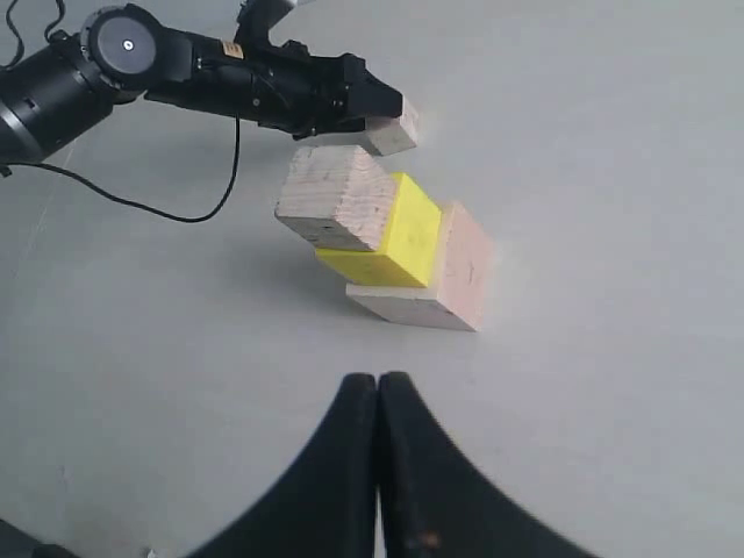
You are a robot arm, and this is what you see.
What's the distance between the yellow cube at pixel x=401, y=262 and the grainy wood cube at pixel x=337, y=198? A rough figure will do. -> They're about 7 cm apart.
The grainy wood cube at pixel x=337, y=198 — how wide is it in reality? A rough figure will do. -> I'd say 7 cm.
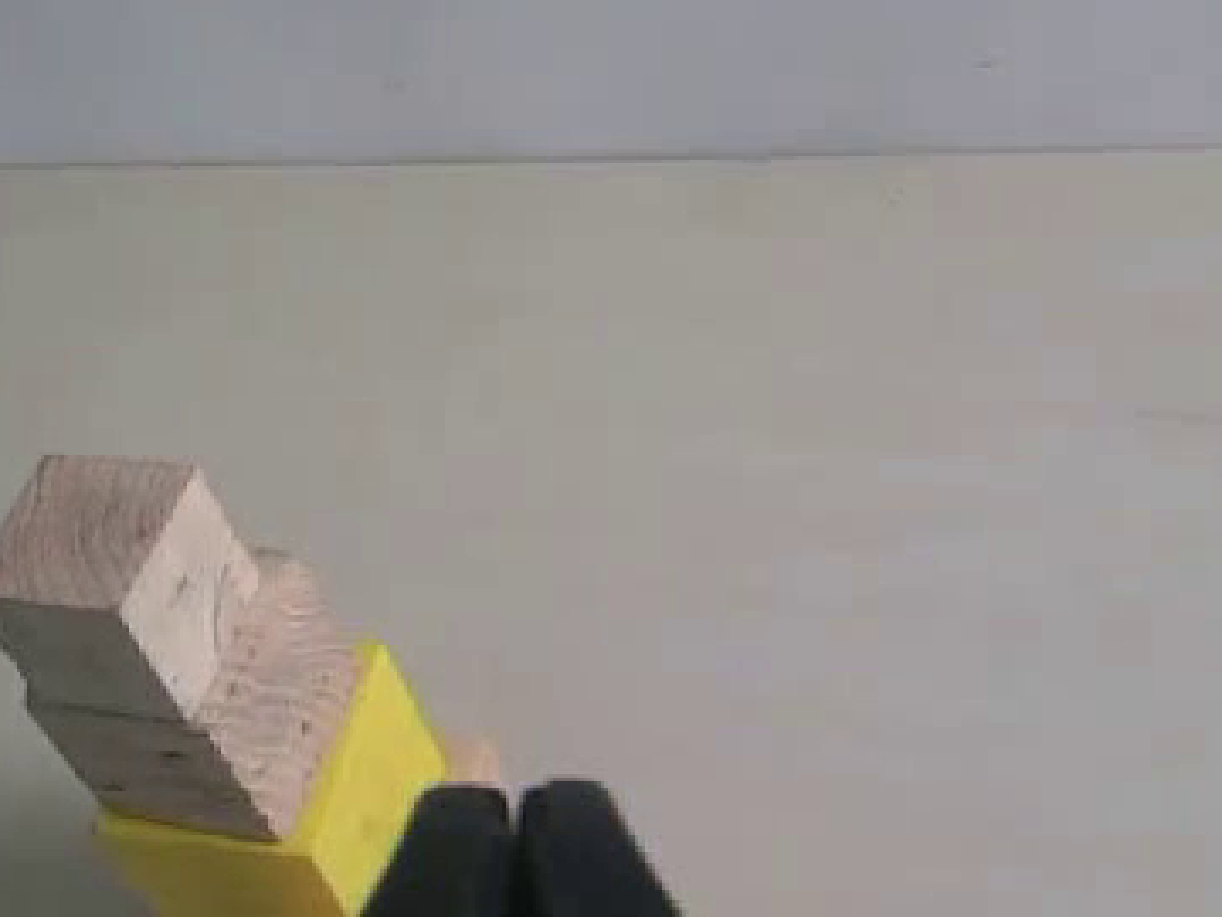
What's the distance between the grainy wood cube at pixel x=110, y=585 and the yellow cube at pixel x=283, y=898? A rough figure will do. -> They're about 11 cm apart.
